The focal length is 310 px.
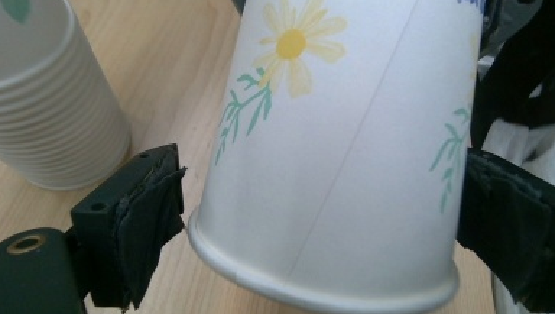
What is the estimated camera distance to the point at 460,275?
0.21 m

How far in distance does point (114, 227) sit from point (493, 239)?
8.8cm

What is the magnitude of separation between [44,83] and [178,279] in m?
0.12

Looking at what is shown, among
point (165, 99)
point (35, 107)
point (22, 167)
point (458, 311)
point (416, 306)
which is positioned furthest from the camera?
point (165, 99)

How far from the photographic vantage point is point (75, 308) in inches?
1.86

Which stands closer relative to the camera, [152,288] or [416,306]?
[416,306]

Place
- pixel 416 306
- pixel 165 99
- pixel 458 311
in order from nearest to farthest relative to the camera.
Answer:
pixel 416 306 → pixel 458 311 → pixel 165 99

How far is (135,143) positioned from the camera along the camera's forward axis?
22.3cm

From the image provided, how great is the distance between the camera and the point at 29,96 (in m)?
0.13

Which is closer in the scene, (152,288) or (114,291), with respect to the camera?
(114,291)

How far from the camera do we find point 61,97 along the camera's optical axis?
0.481ft

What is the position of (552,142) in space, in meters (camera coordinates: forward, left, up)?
(0.242, -0.215, 0.011)

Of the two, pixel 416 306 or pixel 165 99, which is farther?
pixel 165 99

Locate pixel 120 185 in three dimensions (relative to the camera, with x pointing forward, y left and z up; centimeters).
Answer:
(7.1, 3.6, -0.7)

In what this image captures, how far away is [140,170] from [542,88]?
31.8cm

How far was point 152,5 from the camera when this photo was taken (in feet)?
0.96

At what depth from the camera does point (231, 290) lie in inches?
7.30

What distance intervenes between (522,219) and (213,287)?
161mm

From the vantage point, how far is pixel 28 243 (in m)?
0.06

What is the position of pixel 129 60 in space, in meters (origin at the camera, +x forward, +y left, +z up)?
(0.259, 0.122, 0.080)

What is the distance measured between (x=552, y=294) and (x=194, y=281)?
166 millimetres

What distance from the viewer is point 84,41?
15.5cm
